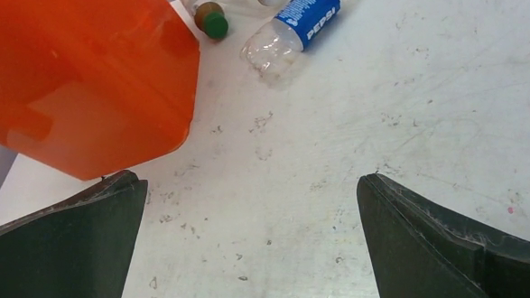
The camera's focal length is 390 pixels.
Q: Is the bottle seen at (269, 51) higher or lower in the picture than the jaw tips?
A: Higher
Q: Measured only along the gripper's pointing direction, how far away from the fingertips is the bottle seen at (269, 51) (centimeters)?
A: 32.1 centimetres
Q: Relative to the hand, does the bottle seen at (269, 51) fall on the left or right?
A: Right
